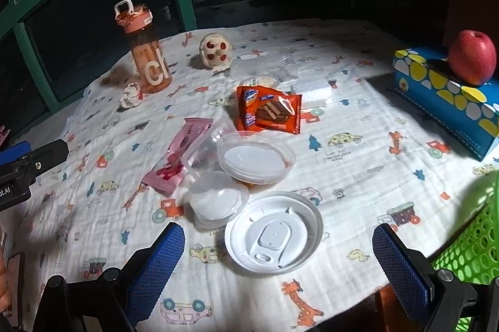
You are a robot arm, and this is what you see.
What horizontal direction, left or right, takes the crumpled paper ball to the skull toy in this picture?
right
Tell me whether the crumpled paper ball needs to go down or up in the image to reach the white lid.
down
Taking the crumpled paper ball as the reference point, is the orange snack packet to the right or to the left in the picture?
right
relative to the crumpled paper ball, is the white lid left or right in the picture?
right
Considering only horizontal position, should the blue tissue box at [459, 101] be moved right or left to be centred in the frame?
left
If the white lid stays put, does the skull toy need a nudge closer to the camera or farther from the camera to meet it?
closer
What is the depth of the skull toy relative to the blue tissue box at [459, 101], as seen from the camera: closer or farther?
farther
